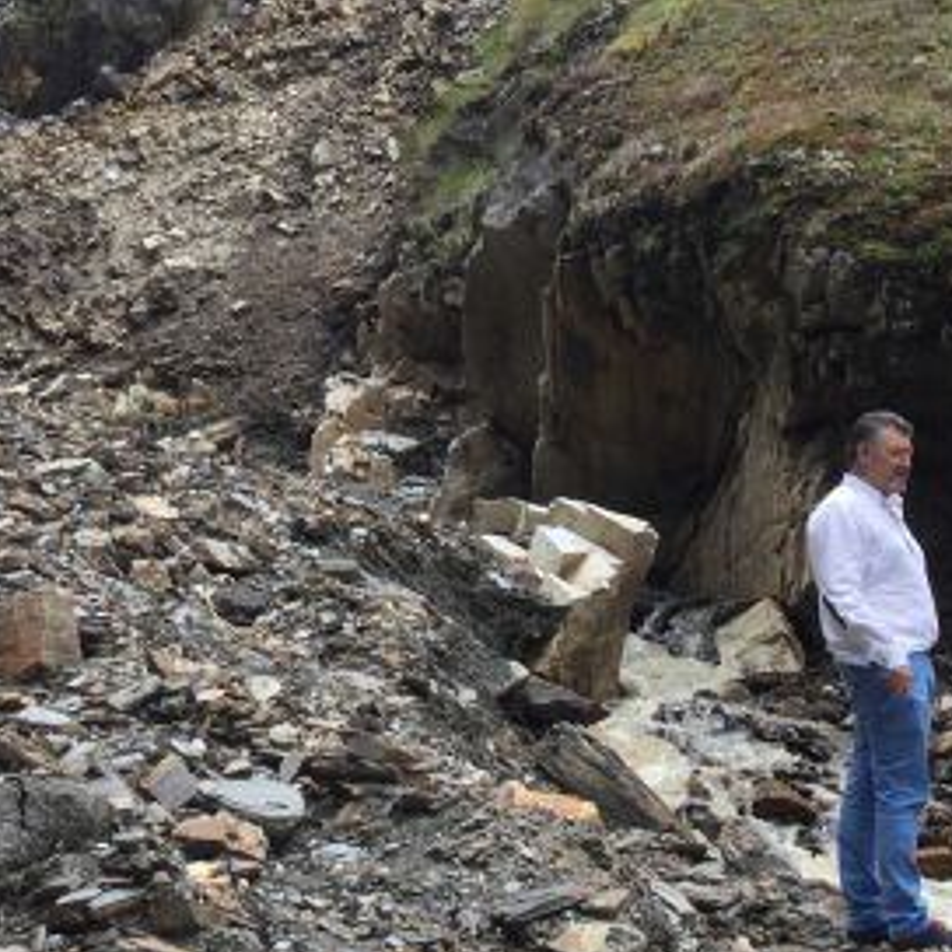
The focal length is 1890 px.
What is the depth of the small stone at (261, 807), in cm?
653.1
